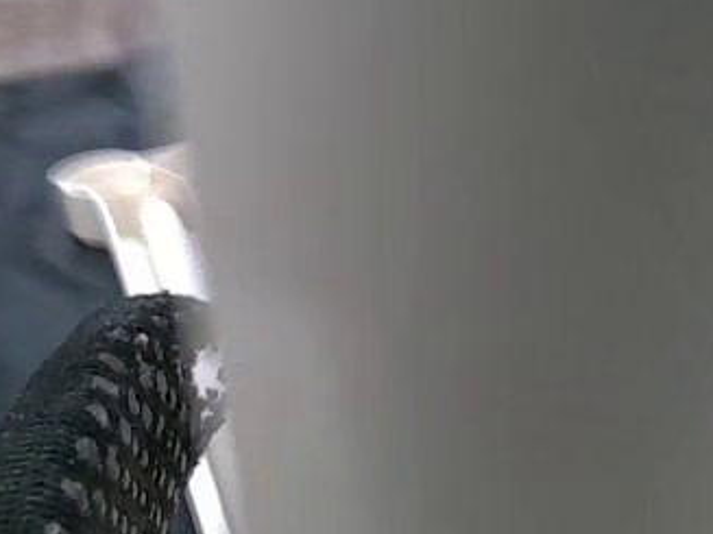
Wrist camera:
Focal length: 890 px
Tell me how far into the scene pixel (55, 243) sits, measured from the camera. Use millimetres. ~524 millimetres
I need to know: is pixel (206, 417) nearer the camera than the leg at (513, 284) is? no
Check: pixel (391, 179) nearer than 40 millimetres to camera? no
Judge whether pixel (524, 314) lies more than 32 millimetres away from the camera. yes
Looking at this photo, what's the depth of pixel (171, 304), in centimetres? ~9.1 centimetres
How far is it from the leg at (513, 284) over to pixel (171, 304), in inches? ~1.8 inches
